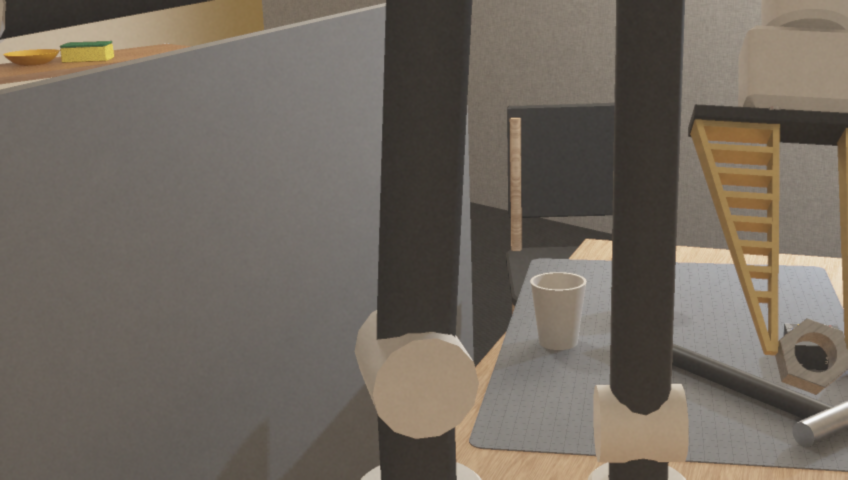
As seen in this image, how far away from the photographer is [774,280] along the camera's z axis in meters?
0.466

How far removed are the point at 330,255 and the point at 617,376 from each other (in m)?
0.563

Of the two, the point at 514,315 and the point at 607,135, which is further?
the point at 607,135

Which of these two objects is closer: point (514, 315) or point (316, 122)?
point (316, 122)

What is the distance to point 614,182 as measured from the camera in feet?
3.042

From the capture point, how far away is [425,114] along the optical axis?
88.6 cm

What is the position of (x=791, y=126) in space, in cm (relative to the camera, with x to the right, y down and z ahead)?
(16.3, -5.0, 49.0)

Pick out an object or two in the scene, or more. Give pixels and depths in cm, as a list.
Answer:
- cup [558,308]: 137.7 cm

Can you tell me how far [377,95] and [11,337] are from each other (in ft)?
2.452

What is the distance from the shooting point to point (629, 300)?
0.938m

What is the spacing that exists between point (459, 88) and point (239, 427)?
548mm

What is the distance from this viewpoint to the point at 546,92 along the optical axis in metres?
4.786

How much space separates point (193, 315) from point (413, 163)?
370mm

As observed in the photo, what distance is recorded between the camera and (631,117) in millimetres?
891

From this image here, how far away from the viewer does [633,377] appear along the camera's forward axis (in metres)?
0.956

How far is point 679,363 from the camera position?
131.8 cm

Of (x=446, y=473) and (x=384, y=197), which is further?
(x=446, y=473)

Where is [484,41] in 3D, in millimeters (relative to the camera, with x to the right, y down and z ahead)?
(273, -895, 4984)
